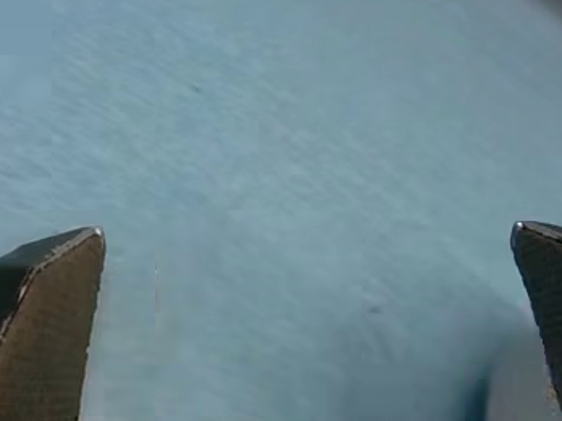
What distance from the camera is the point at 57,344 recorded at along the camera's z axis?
0.08 metres

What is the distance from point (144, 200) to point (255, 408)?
0.05 m

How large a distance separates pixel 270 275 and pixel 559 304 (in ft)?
0.25

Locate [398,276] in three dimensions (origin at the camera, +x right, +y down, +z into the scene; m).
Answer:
(0.033, 0.019, 0.185)

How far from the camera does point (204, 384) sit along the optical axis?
0.430ft

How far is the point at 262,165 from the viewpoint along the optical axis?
7.03 inches

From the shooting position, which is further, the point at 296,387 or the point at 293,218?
the point at 293,218

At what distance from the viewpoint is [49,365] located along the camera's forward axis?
80mm

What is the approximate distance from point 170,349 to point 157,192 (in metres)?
0.04

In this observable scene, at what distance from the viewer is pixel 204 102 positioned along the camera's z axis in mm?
179

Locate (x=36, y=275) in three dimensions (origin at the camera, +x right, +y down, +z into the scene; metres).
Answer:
(-0.029, 0.008, 0.076)

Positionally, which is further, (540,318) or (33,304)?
(540,318)

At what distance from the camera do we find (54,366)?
82mm

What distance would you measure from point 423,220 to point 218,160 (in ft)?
0.25

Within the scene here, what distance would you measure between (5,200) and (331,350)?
82 mm

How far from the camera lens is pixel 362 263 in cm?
17.9

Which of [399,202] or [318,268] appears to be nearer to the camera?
[318,268]

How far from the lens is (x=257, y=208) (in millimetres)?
168

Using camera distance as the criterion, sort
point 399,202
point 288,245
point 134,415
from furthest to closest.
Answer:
point 399,202 > point 288,245 > point 134,415

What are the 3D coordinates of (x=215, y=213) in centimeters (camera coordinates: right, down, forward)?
(-1.6, 0.1, 15.8)

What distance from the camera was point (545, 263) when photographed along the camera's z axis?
96mm

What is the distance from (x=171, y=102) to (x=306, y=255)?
0.180 feet

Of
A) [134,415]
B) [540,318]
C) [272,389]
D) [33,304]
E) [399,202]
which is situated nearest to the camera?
[33,304]
